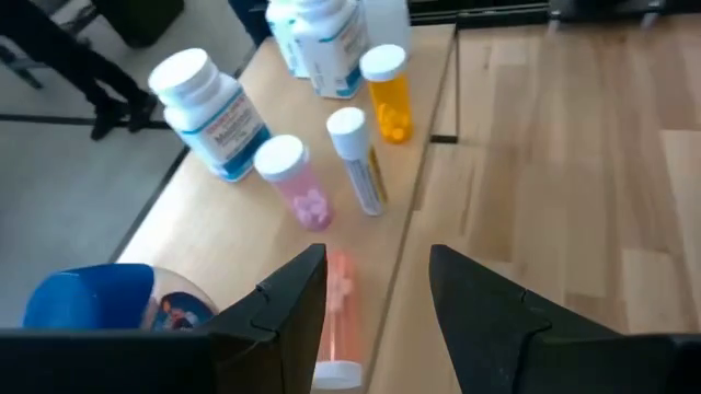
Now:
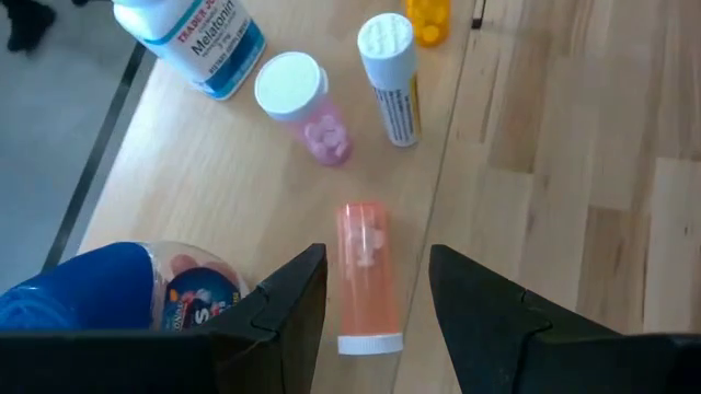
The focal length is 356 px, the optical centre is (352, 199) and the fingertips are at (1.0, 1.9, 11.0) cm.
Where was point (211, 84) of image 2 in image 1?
[226, 168]
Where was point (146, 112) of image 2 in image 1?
[172, 190]
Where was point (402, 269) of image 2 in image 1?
[367, 316]
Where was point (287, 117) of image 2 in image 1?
[276, 178]
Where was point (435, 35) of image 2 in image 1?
[401, 134]
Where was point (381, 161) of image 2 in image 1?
[355, 228]
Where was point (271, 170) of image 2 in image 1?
[265, 235]
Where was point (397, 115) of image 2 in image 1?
[362, 184]
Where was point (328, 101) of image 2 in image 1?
[310, 172]
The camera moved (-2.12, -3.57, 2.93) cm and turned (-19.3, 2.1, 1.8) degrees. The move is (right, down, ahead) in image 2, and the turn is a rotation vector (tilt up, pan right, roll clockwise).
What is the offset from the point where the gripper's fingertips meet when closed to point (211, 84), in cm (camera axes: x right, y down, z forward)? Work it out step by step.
Match in image 1: (226, 168)
Lens distortion: small
Corrected for the turn = (226, 168) rotated by (19.3, -2.1, -1.8) degrees = (196, 42)
Disparity in y = 42 − 84 = -42 px
Pixels from centre = 42 − 199 = -157 px
Depth = (focal length × move down − pixels from centre × move ahead) / disparity = (356 × (-3.57) − (-157) × 2.93) / (-42) = (-1270.92 − (-460.01)) / (-42) = -810.91 / (-42) = 19.3 cm
Right of the camera = (x − centre x) × depth / focal length = (211 − 352) × 19.3 / 356 = -7.6 cm
Down from the camera = (y − centre y) × depth / focal length = (84 − 199) × 19.3 / 356 = -6.2 cm
Offset = (right, down, depth) − fingertips = (-7.6, -6.2, 19.3) − (1.0, 1.9, 11.0) = (-8.6, -8.1, 8.3) cm
Between the fingers? no
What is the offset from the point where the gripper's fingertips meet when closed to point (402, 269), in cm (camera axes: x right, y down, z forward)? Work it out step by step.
Match in image 1: (367, 316)
Lens distortion: small
Corrected for the turn = (367, 316) rotated by (19.3, -2.1, -1.8) degrees = (355, 192)
Disparity in y = 192 − 269 = -77 px
Pixels from centre = 192 − 199 = -7 px
Depth = (focal length × move down − pixels from centre × move ahead) / disparity = (356 × (-3.57) − (-7) × 2.93) / (-77) = (-1270.92 − (-20.51)) / (-77) = -1250.41 / (-77) = 16.2 cm
Right of the camera = (x − centre x) × depth / focal length = (402 − 352) × 16.2 / 356 = 2.3 cm
Down from the camera = (y − centre y) × depth / focal length = (269 − 199) × 16.2 / 356 = 3.2 cm
Offset = (right, down, depth) − fingertips = (2.3, 3.2, 16.2) − (1.0, 1.9, 11.0) = (1.3, 1.3, 5.2) cm
Between the fingers? no
